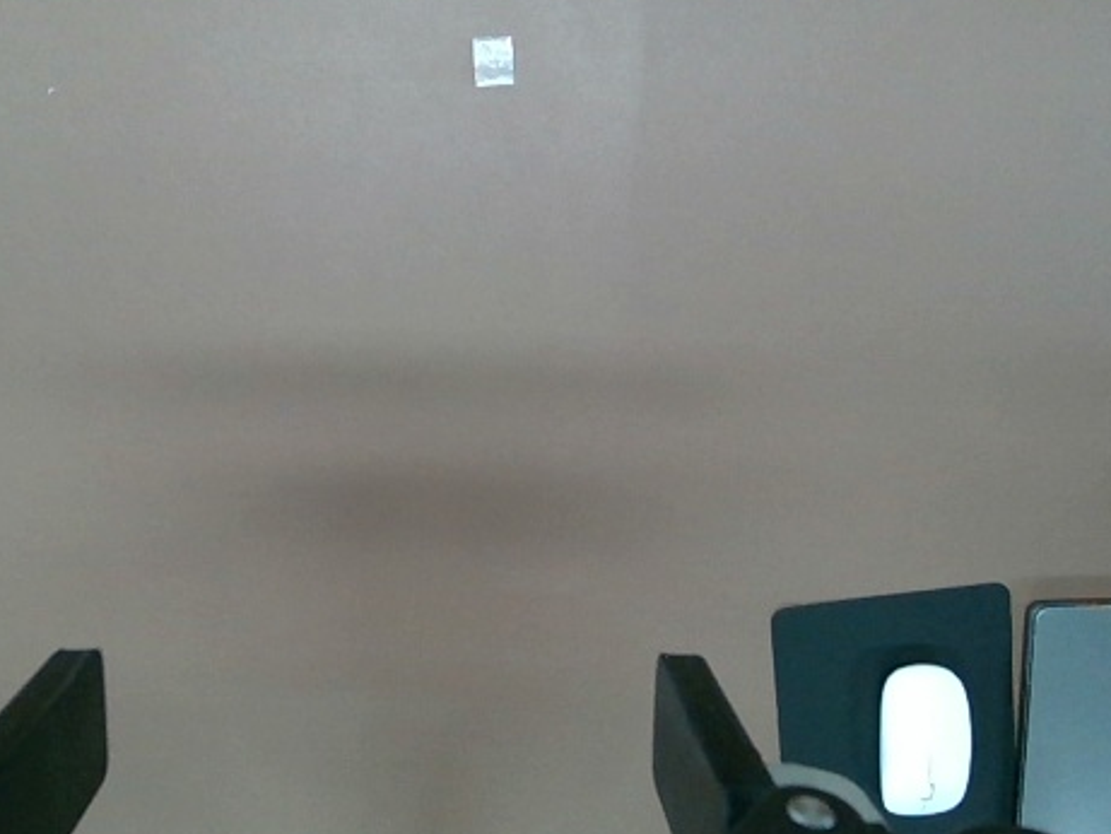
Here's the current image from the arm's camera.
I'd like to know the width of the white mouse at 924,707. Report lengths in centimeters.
Maybe 6.1 cm.

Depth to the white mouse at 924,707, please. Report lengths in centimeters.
62.6 cm or so.

